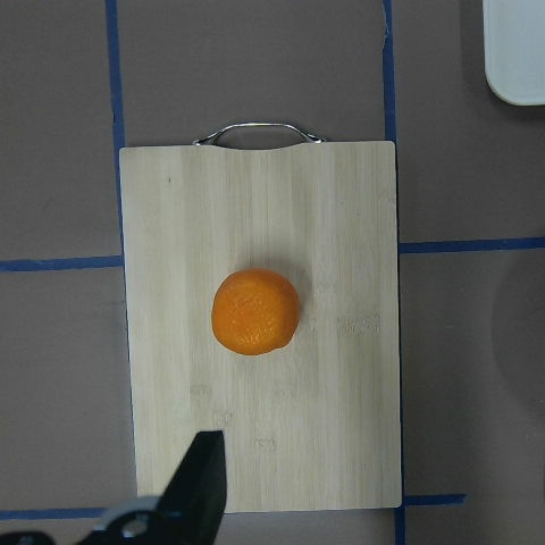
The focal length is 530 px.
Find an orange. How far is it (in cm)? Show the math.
Location: (256, 312)
Endpoints: (211, 312), (300, 312)
Apparent span = 300 − 211 = 89 px
Real span ≈ 7.2 cm
Distance from the camera = focal length × real span ÷ apparent span = 530 × 7.2 ÷ 89 = 42.9 cm
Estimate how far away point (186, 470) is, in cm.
12.6
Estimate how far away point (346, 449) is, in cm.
48.1
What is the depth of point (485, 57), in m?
0.454
